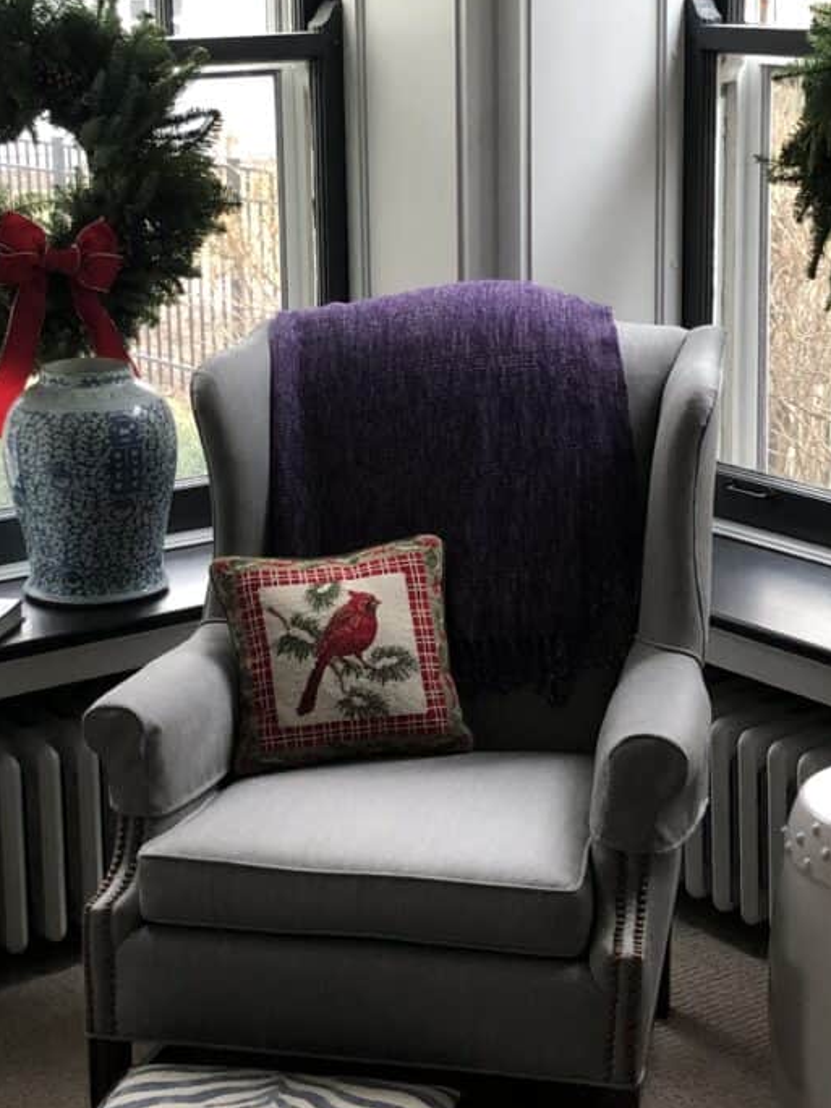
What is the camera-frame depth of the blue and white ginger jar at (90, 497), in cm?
300.6
